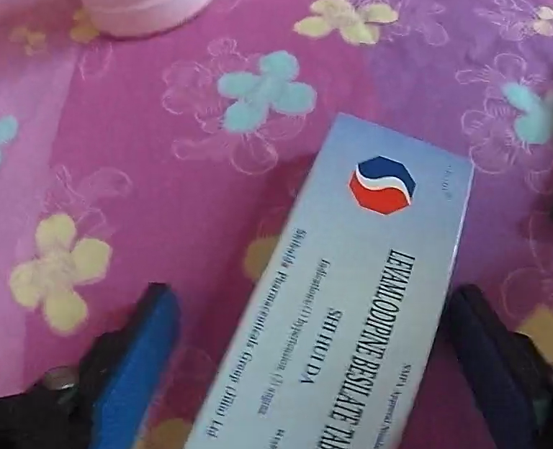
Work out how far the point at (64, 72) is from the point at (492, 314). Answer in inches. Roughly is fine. About 8 in
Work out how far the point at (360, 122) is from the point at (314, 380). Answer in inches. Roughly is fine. About 3 in
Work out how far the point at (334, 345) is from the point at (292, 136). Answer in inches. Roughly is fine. About 3 in
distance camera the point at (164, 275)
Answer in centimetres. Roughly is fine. About 13 cm
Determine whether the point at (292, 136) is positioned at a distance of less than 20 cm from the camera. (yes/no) Yes
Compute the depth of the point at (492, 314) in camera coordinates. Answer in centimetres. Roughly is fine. About 10 cm
